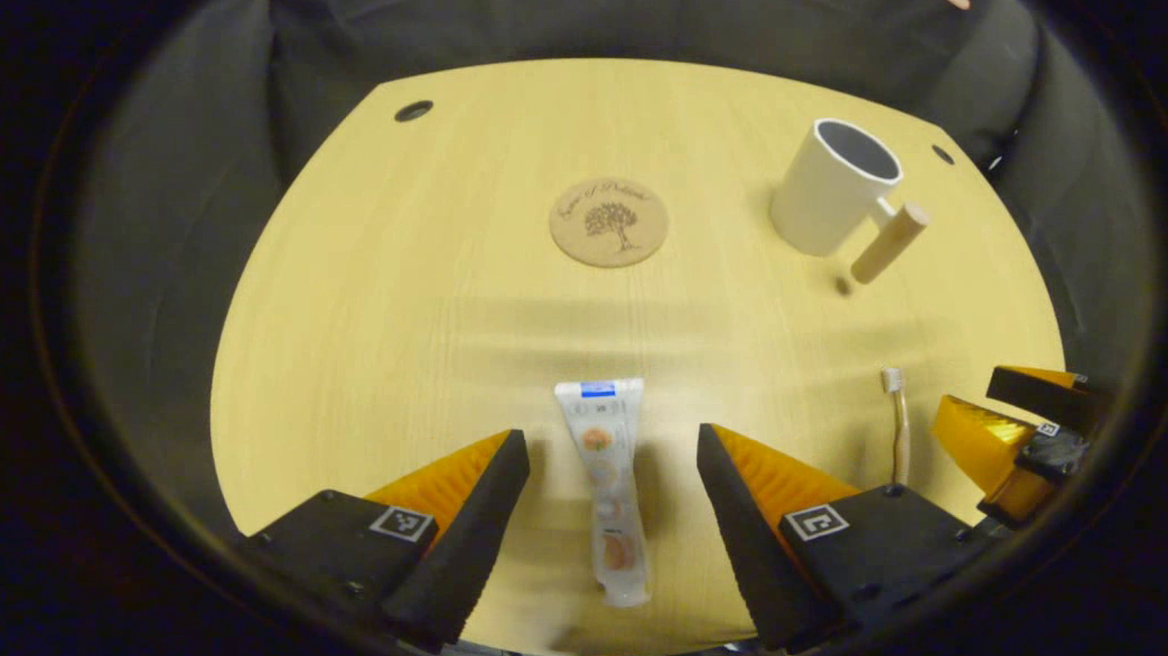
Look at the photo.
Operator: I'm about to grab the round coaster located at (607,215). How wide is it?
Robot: 10.8 cm
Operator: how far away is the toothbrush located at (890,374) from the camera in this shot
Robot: 23.6 cm
